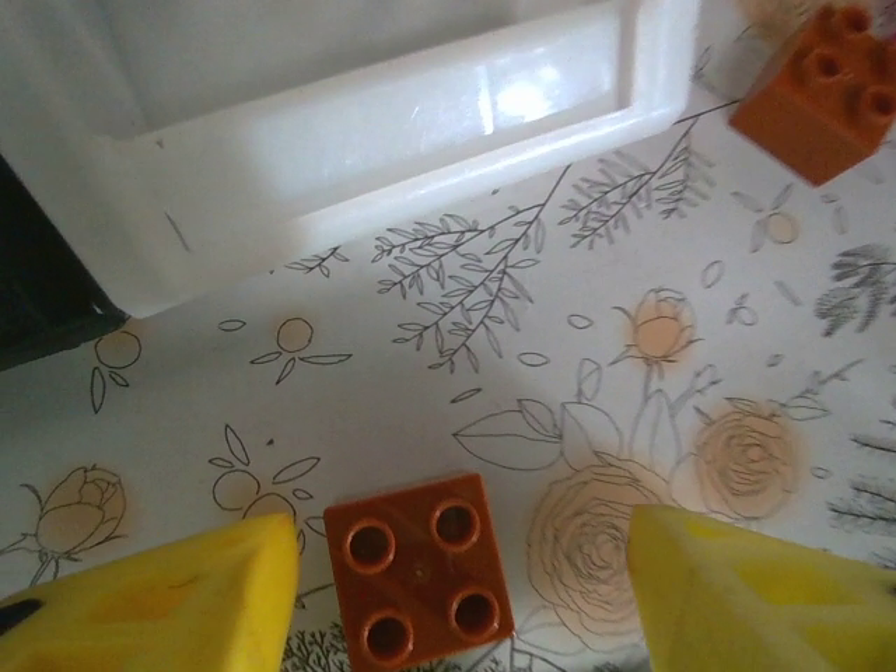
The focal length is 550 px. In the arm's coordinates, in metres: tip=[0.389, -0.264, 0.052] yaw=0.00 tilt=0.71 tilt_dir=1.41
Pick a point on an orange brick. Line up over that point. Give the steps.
Orange brick: at (417, 569)
Spot straight below the gripper: (457, 531)
Gap right in the picture ≈ -0.007 m
Gap up in the picture ≈ -0.006 m
Picture right, in the arm's axes = (cos(yaw), sin(yaw)) = (cos(0.00), sin(0.00)) = (1.000, 0.000)
Picture up, in the arm's axes = (-sin(yaw), cos(yaw)) = (0.000, 1.000)
Move = gap right × picture right + gap up × picture up = -0.007 × (1.000, 0.000) + (-0.006) × (0.000, 1.000) = (-0.007, -0.006) m
Goal = tip + move = (0.389, -0.264) + (-0.007, -0.006) = (0.382, -0.270) m
Distance to move = √((-0.007)² + (-0.006)²) = 0.009 m
Lined up to begin with (within 0.02 m)? 0.009 < 0.02, so yes
